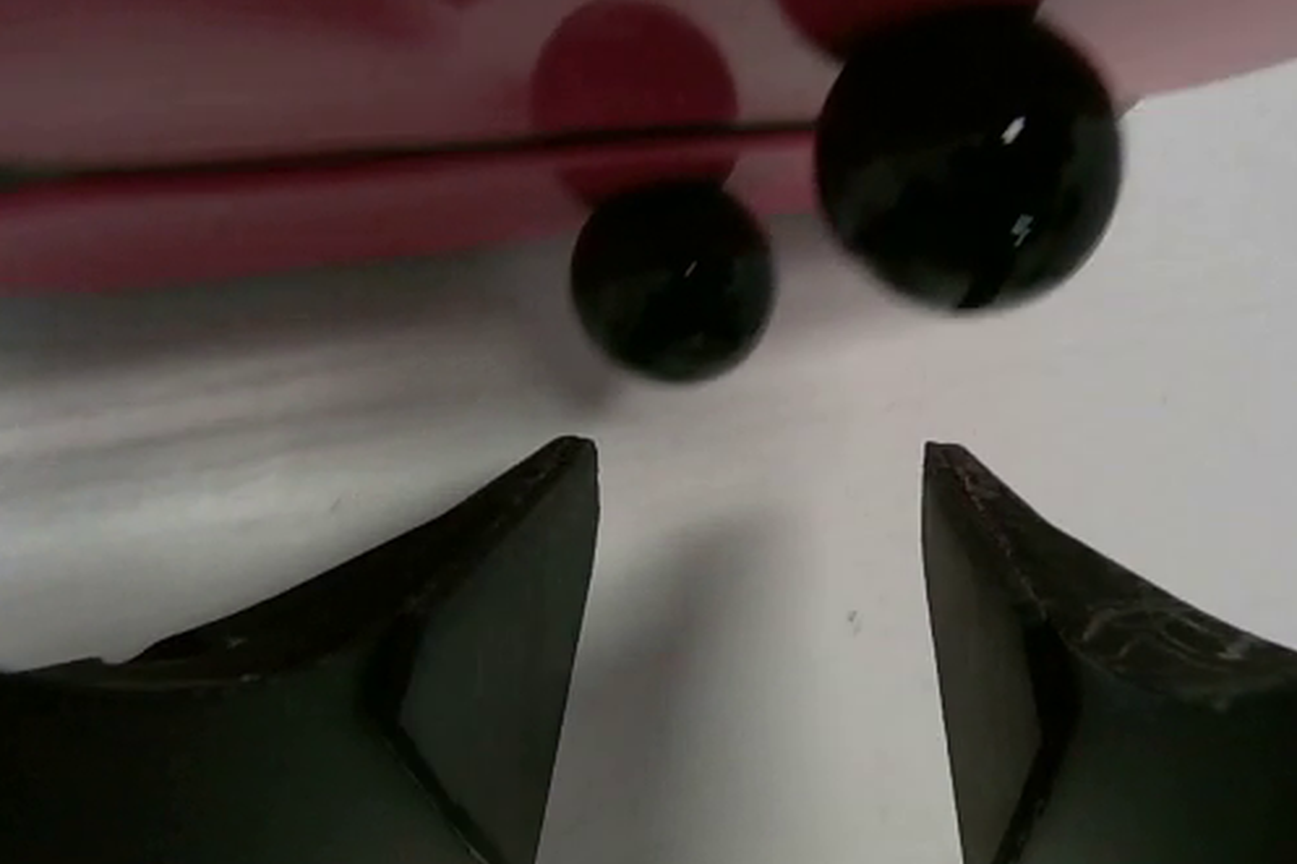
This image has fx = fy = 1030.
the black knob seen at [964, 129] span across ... 3 centimetres.
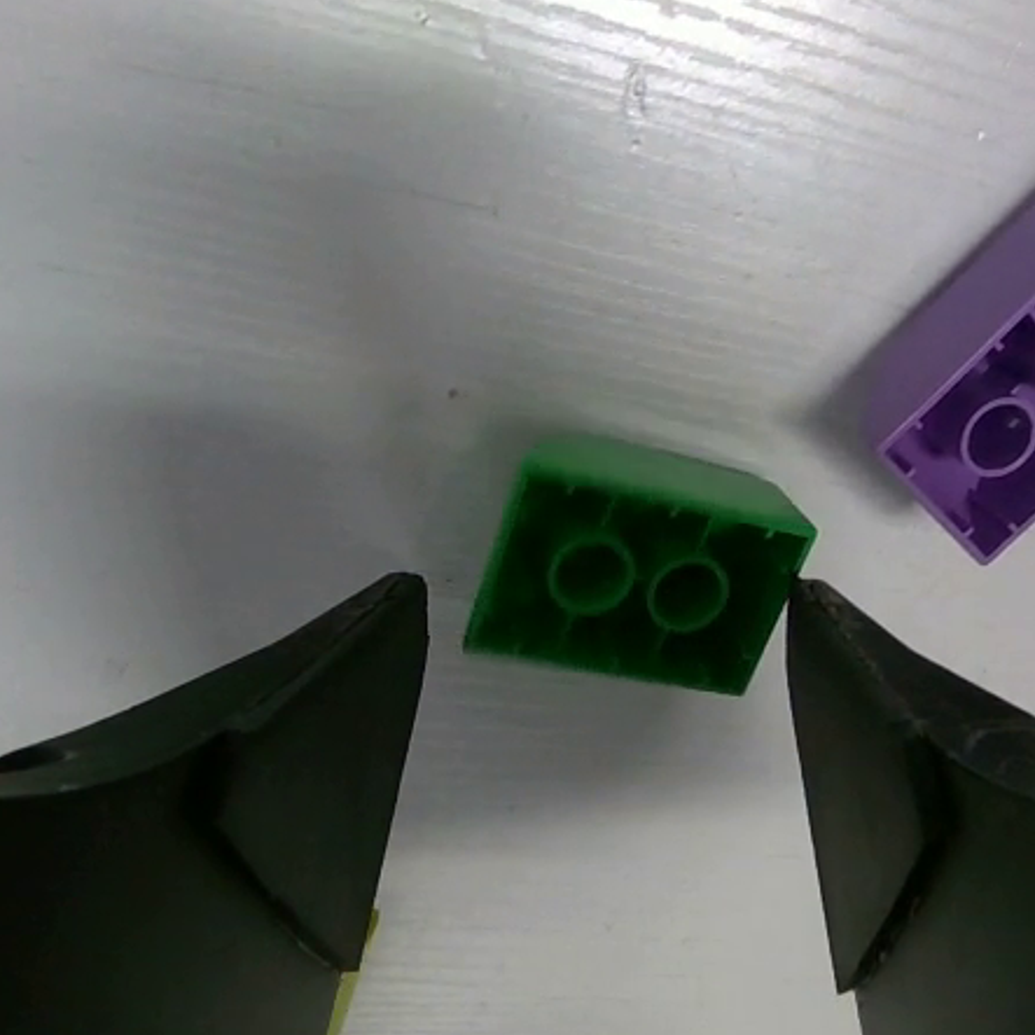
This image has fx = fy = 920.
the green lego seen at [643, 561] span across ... 5 centimetres.
